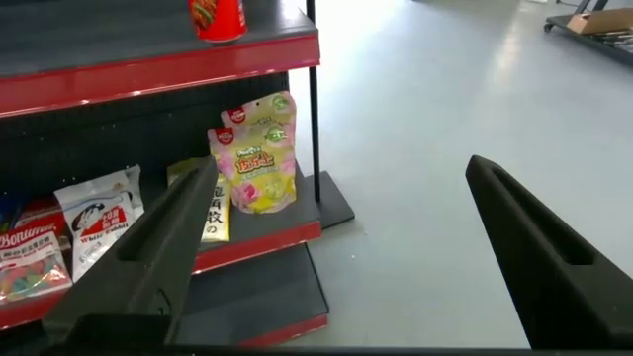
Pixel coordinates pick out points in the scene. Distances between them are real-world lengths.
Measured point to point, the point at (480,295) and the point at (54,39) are 1289 mm apart.
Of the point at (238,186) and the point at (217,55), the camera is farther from the point at (238,186).
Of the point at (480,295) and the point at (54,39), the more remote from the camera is the point at (480,295).
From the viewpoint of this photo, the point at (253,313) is 1003 mm away.
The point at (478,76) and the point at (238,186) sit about 1976 mm from each other.
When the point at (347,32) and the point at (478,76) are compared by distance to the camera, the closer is the point at (478,76).
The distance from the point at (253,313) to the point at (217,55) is 830 mm.
